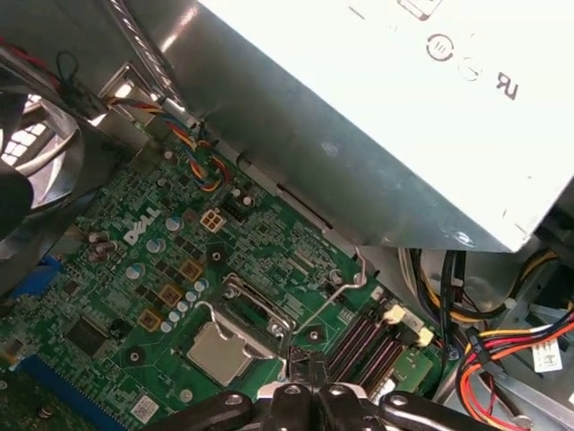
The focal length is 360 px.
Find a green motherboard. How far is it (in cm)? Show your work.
Pixel: (118, 325)
Endpoints: (95, 404), (262, 189)
Apparent span = √((262 − 95)² + (404 − 189)²) = 272 px
Real span ≈ 16.1 cm
Distance = focal length × real span / apparent span = 360 × 16.1 / 272 = 21.3 cm
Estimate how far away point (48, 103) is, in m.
0.136
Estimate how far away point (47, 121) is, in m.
0.146
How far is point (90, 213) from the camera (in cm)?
21.3
